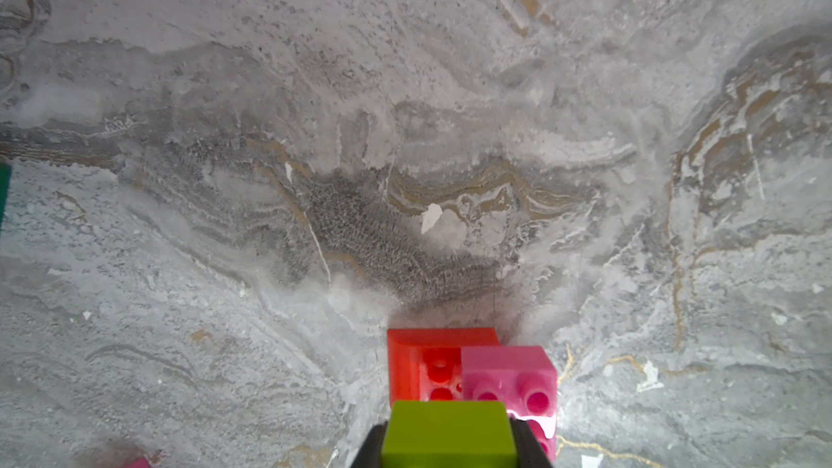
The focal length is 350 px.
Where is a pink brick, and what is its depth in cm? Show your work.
Location: (510, 376)
Opposite edges: (462, 392), (556, 392)
Apparent size = 556 - 462 = 94 px
Actual size: about 3.0 cm
Distance from the camera = focal length * actual size / apparent size = 350 * 3.0 / 94 = 11.2 cm
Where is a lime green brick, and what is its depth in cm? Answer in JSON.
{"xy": [448, 448], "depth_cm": 7.4}
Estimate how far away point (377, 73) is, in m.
0.14
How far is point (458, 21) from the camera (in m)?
0.14
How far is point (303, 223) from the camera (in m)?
0.15
